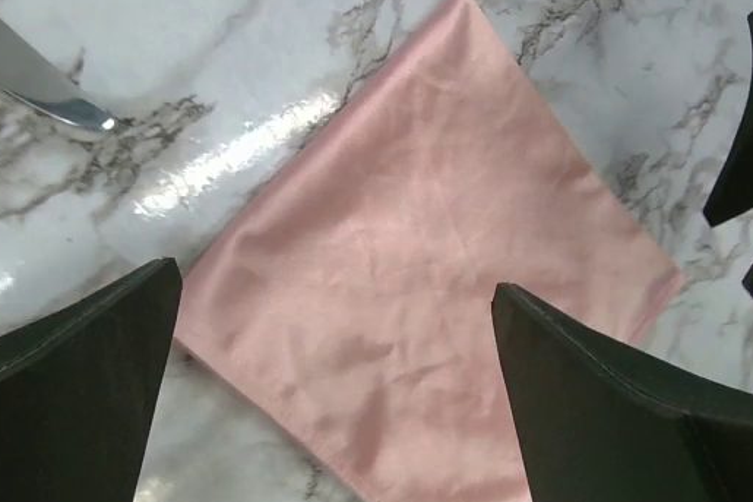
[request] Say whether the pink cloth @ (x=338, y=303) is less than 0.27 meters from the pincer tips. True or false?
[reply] True
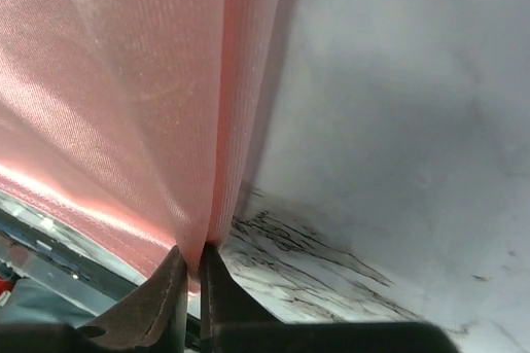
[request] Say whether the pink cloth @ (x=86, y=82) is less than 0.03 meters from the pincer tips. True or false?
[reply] False
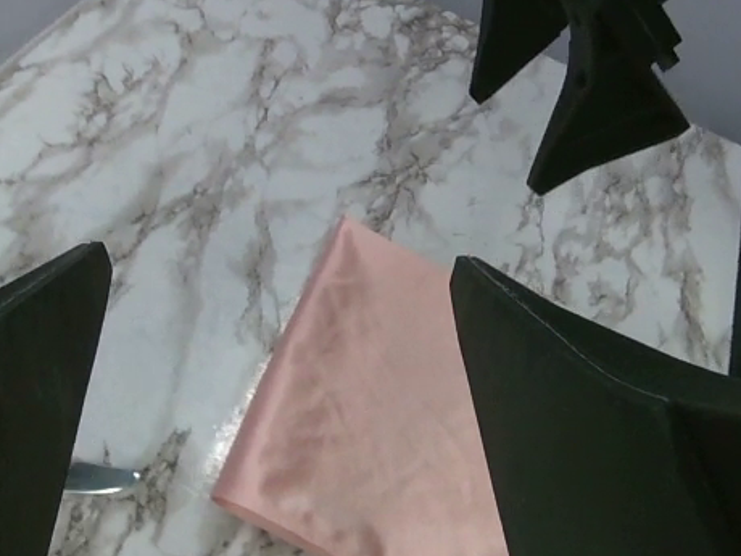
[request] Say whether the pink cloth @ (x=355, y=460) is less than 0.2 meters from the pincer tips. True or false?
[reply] False
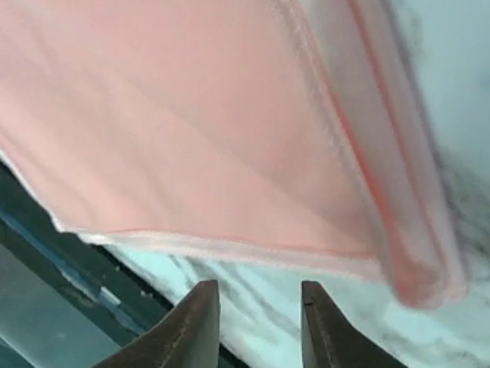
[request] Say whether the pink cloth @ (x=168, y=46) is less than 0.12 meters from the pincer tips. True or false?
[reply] True
